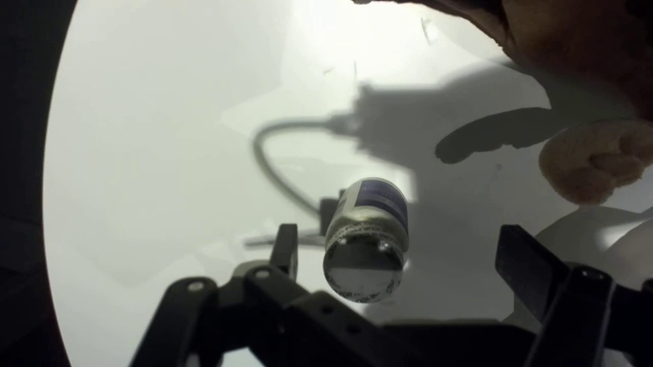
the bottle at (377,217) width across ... 4.5 centimeters
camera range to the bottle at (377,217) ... 19.9 centimeters
